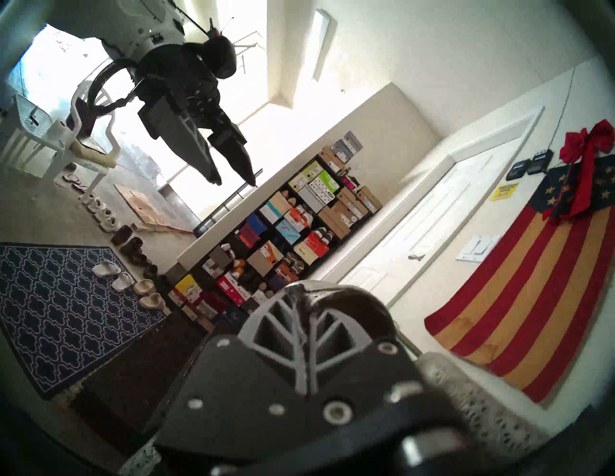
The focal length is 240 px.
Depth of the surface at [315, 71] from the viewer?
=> About 337.8 cm.
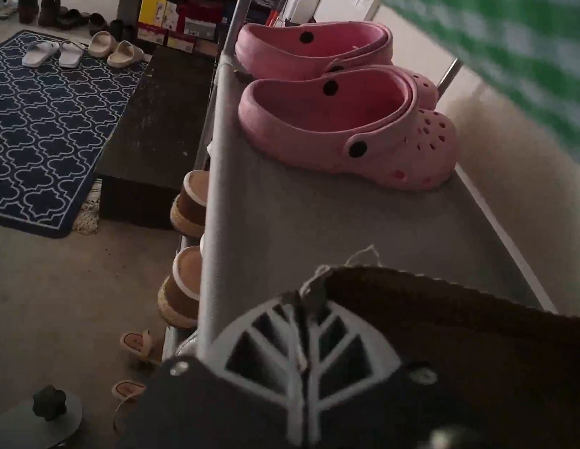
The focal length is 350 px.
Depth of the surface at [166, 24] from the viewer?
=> About 173.8 cm.
